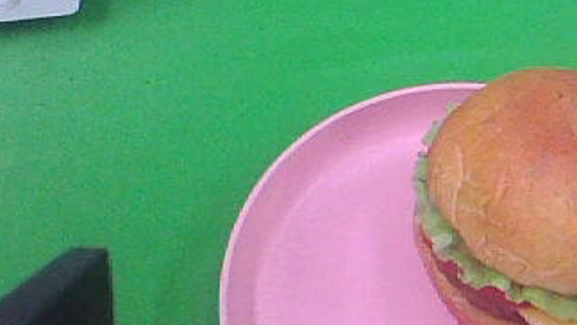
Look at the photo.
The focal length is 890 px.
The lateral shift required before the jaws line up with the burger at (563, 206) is 2.7 inches right.
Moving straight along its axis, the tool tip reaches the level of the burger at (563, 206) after 6.7 inches.
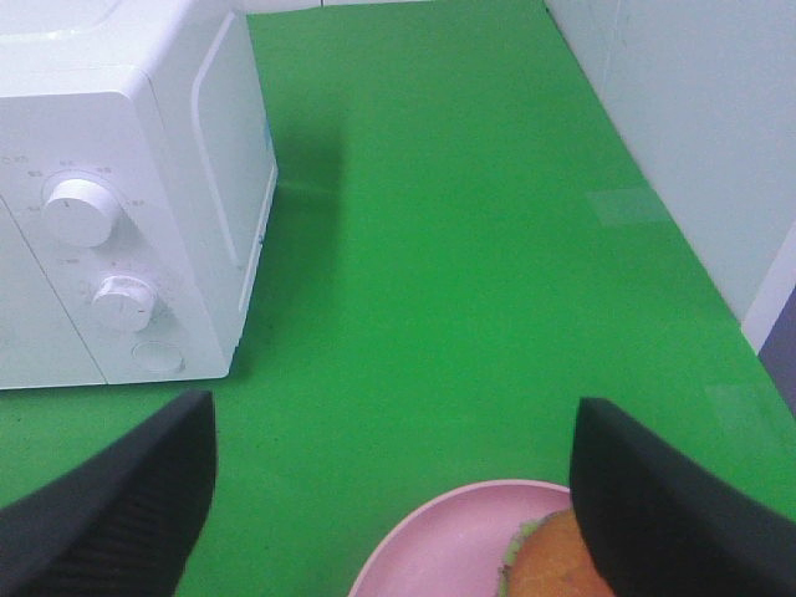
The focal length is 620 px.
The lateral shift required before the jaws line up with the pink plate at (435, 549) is 1.0 inches right.
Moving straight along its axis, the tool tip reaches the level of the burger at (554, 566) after 4.6 inches.
